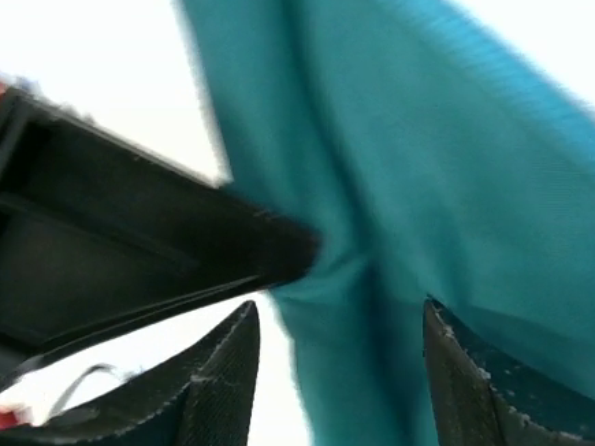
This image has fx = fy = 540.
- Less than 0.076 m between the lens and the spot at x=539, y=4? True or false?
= false
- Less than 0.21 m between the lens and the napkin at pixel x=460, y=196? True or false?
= true
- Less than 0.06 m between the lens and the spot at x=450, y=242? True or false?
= false
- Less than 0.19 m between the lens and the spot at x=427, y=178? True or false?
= true
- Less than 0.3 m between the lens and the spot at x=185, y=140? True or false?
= true
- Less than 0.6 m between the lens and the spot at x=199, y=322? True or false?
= true
